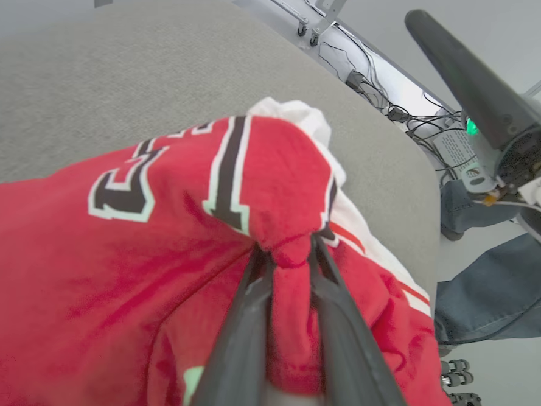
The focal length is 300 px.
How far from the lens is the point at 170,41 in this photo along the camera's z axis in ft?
1.110

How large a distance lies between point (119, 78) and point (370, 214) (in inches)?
10.98

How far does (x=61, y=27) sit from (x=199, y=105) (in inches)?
6.21

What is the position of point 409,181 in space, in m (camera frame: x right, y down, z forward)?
(0.184, -0.029, 0.388)

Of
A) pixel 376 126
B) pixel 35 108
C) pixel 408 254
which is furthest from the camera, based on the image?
pixel 376 126

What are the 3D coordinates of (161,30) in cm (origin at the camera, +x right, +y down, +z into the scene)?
(-12.6, -19.9, 34.6)

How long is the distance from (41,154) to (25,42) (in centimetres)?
13.8

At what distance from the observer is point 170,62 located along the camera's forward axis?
317 mm

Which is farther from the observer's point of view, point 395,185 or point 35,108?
point 395,185

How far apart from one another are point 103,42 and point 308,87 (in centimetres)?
23.5

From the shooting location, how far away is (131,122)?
0.255m

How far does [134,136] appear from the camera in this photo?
0.247m

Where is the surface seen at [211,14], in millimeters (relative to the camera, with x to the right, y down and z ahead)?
(-82, -262, 412)

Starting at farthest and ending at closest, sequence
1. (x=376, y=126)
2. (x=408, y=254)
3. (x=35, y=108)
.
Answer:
(x=376, y=126)
(x=408, y=254)
(x=35, y=108)

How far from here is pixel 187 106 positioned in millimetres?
286

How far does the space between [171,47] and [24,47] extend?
0.133 m

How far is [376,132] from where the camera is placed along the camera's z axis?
1.342 feet

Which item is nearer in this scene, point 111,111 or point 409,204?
point 111,111

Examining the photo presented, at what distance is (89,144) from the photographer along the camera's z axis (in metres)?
0.231

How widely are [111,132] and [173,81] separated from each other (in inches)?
3.66

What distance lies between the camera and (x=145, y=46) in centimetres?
31.9

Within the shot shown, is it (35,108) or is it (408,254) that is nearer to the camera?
(35,108)

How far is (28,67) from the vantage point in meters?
0.254
